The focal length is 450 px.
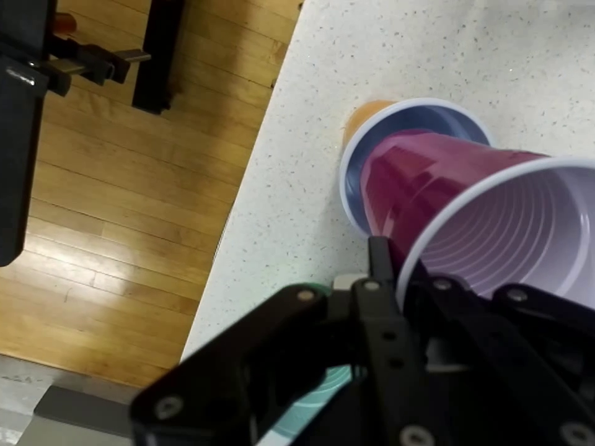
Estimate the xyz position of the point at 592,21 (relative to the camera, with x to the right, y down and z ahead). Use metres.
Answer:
(0.226, -0.155, 0.347)

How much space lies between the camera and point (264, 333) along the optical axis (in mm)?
107

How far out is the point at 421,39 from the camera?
34.8 cm

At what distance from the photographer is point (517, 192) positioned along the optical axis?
8.10 inches

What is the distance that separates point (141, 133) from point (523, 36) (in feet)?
3.312

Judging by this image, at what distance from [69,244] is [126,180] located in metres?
0.262

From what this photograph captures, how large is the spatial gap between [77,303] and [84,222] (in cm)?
26.8

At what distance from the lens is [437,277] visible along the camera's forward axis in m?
0.132

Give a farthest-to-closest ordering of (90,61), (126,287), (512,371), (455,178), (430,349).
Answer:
(126,287) > (90,61) > (455,178) > (430,349) > (512,371)

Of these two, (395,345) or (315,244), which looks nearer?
(395,345)

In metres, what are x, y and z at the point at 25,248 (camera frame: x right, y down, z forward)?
(-0.759, 0.070, 1.282)

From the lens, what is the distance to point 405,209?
162mm

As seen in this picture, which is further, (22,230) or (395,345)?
(22,230)

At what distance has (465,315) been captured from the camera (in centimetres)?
10.4

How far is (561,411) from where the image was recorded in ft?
0.240

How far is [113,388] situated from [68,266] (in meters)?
0.449

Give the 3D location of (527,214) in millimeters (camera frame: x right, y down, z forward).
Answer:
(103, -4, 202)

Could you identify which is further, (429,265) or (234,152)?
(234,152)

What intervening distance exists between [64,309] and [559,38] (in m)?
1.408

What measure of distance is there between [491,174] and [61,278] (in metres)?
1.410

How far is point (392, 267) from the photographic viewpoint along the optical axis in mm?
144

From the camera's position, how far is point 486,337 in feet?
0.316

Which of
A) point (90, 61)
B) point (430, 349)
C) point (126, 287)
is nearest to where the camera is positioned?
point (430, 349)
